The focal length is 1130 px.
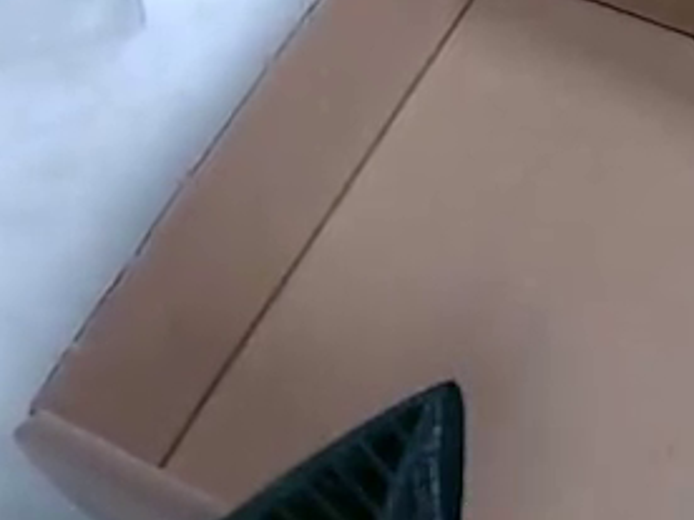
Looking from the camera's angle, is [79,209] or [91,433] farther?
[79,209]

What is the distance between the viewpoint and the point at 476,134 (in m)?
0.248

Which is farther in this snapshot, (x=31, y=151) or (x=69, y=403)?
(x=31, y=151)

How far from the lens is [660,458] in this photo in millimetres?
209

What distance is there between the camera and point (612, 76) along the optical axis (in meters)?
0.253

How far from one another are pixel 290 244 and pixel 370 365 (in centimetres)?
2.9

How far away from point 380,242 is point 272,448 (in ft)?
0.160

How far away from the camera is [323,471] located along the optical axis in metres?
0.121

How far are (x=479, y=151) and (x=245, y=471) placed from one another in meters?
0.085

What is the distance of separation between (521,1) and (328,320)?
0.306ft

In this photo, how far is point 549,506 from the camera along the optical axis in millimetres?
206

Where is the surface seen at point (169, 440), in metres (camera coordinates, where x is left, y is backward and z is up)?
(0.032, -0.214, -0.033)

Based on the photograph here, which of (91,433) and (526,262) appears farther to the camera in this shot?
(526,262)

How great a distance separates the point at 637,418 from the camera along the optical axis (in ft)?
0.701

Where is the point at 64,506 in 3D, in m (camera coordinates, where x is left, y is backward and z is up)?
(0.051, -0.216, -0.045)

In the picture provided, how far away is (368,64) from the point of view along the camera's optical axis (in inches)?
8.95

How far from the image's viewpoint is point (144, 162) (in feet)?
0.839

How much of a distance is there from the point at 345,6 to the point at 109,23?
87 millimetres

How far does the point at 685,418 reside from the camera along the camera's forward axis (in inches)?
8.38

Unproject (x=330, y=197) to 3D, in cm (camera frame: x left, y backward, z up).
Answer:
(0.3, -23.7, 1.3)

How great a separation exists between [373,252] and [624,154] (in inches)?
2.35
